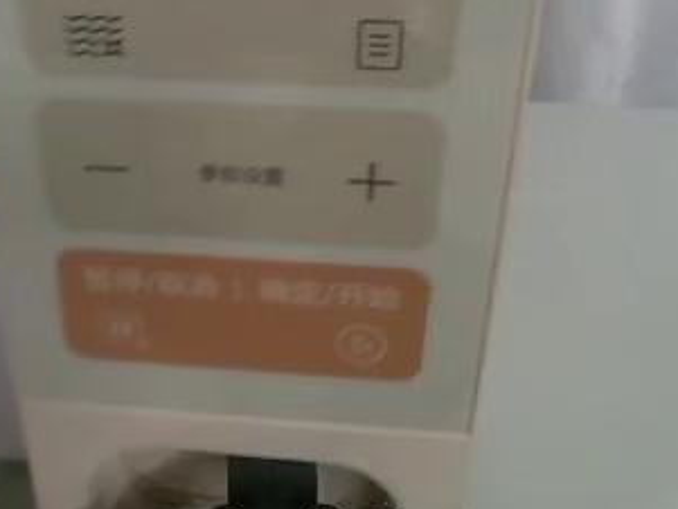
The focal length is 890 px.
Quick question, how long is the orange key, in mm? 59 mm
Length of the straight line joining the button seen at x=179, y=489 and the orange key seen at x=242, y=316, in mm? 46 mm
